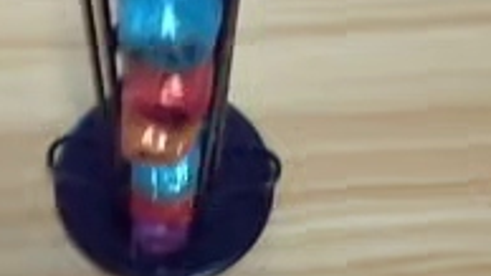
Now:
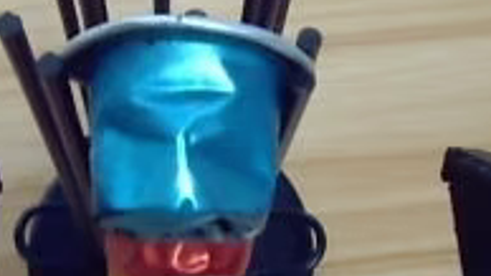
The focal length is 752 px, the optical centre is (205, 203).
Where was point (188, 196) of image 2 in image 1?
[183, 27]
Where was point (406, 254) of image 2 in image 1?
[352, 190]
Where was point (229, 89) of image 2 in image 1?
out of view
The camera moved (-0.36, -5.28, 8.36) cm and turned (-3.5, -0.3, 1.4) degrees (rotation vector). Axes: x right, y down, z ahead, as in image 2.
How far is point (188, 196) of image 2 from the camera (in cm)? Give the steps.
Match in image 1: (183, 27)
Lens distortion: small
With the camera's turn undone = (183, 27) rotated by (3.5, 0.3, -1.4) degrees = (182, -22)
Parallax in y = -22 - 196 = -218 px
Pixels from centre = -22 - 203 = -225 px
Depth = (focal length * move down - pixels from centre * move ahead) / parallax = (752 * (-5.28) - (-225) * 8.36) / (-218) = (-3970.56 - (-1881)) / (-218) = -2089.56 / (-218) = 9.6 cm
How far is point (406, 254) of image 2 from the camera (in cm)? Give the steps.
Match in image 1: (352, 190)
Lens distortion: small
With the camera's turn undone = (352, 190) rotated by (3.5, 0.3, -1.4) degrees = (356, 140)
Parallax in y = 140 - 254 = -114 px
Pixels from centre = 140 - 203 = -63 px
Depth = (focal length * move down - pixels from centre * move ahead) / parallax = (752 * (-5.28) - (-63) * 8.36) / (-114) = (-3970.56 - (-526.68)) / (-114) = -3443.88 / (-114) = 30.2 cm
